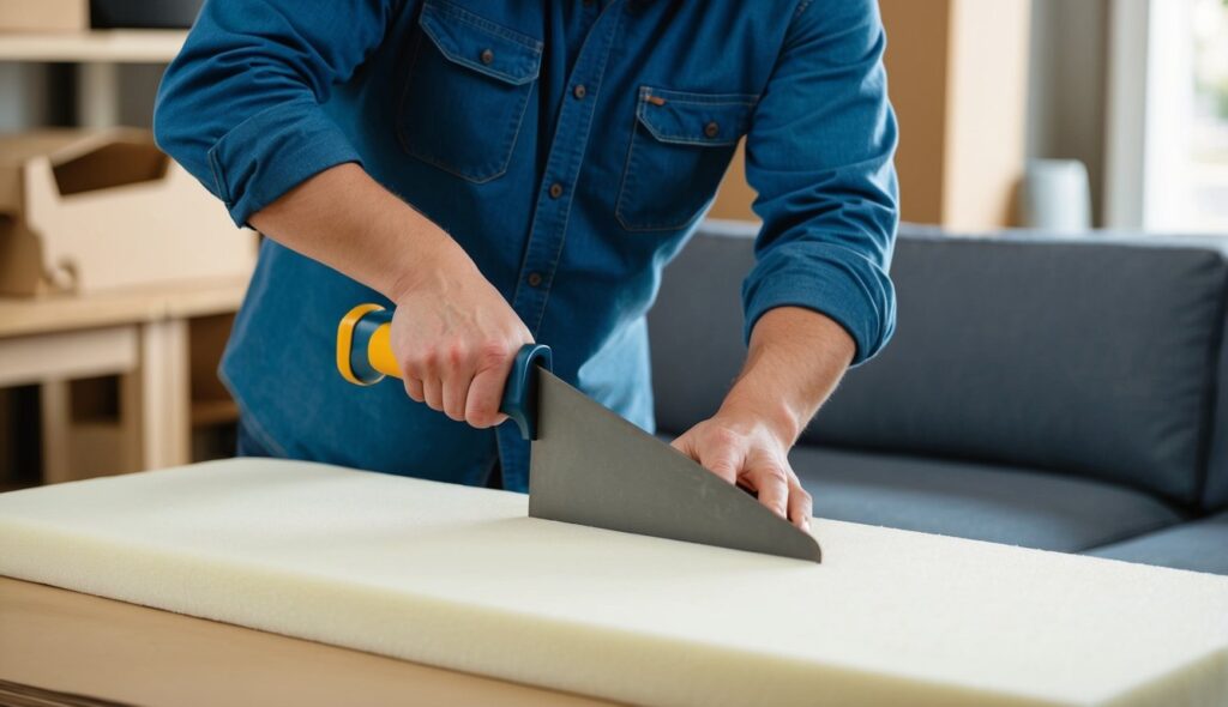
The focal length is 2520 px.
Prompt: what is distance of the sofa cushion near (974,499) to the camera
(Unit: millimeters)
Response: Approximately 3132 mm.

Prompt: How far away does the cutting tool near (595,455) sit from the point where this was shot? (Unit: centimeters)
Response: Approximately 185.5 cm.

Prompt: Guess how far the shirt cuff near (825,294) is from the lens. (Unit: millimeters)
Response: Approximately 2063 mm.

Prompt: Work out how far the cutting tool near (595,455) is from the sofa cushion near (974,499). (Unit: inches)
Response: Approximately 53.6 in.

